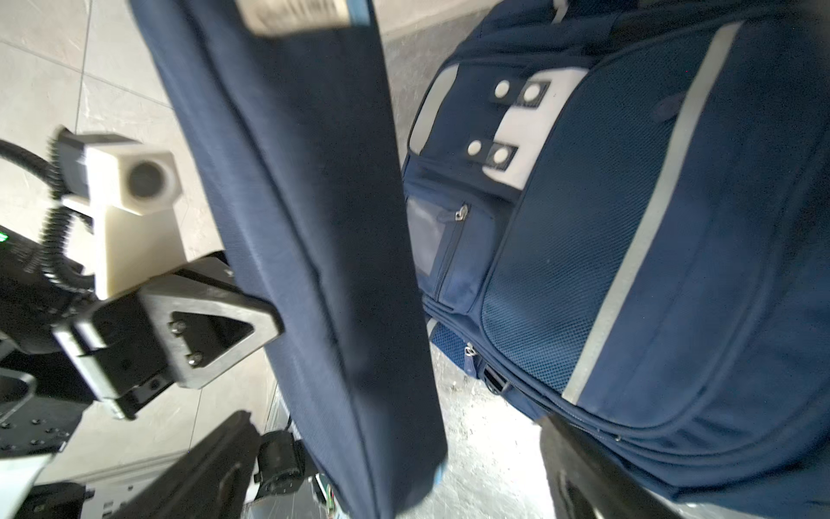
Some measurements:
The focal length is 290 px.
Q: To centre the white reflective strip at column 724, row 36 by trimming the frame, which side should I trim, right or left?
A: Left.
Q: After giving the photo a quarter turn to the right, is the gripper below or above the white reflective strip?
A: Above.
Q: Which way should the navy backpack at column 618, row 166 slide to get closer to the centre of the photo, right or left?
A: Left.
